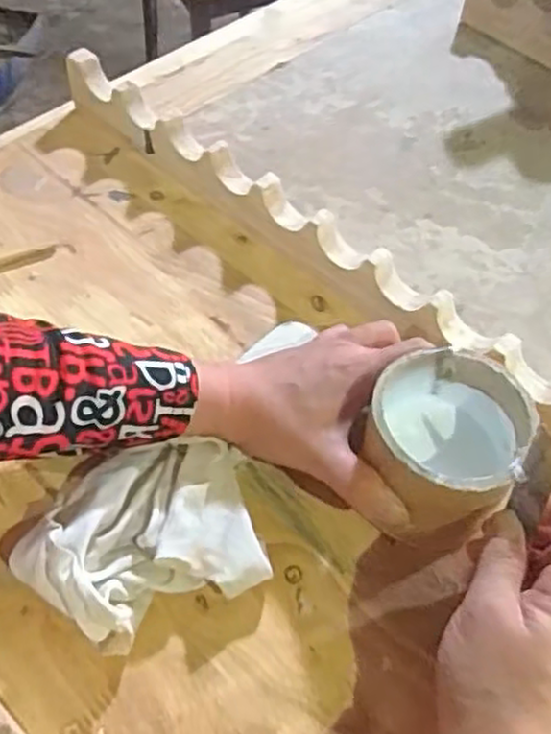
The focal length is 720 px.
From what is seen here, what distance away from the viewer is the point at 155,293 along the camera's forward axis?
0.510m

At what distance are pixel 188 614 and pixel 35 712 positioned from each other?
0.083 m

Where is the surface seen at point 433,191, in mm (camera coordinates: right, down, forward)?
(137, -153, 618)

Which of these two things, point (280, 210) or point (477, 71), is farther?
point (477, 71)

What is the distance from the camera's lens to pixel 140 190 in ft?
1.855

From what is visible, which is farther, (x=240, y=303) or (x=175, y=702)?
(x=240, y=303)

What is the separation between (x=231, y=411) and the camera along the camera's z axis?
39.3cm

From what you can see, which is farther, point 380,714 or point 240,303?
point 240,303

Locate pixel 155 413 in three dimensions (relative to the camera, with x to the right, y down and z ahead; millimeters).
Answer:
(-62, 23, 378)

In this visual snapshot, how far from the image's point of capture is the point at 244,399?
39.4 centimetres

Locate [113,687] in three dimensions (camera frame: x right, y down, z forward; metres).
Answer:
(-0.079, 0.156, 0.361)

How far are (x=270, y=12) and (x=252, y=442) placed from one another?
62.6 cm

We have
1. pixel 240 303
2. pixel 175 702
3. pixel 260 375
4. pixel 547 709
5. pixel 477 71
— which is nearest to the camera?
pixel 547 709

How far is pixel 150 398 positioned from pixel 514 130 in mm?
479

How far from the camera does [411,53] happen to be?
0.736 metres

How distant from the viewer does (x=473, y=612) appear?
1.046ft

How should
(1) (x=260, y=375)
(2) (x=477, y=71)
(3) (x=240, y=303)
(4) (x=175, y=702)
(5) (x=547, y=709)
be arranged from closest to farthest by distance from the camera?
1. (5) (x=547, y=709)
2. (4) (x=175, y=702)
3. (1) (x=260, y=375)
4. (3) (x=240, y=303)
5. (2) (x=477, y=71)

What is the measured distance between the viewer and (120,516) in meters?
0.379

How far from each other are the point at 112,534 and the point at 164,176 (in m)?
0.308

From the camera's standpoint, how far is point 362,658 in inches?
14.75

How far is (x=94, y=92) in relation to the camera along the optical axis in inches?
23.16

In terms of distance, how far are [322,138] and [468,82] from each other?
178 mm

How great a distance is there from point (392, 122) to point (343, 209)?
5.35 inches
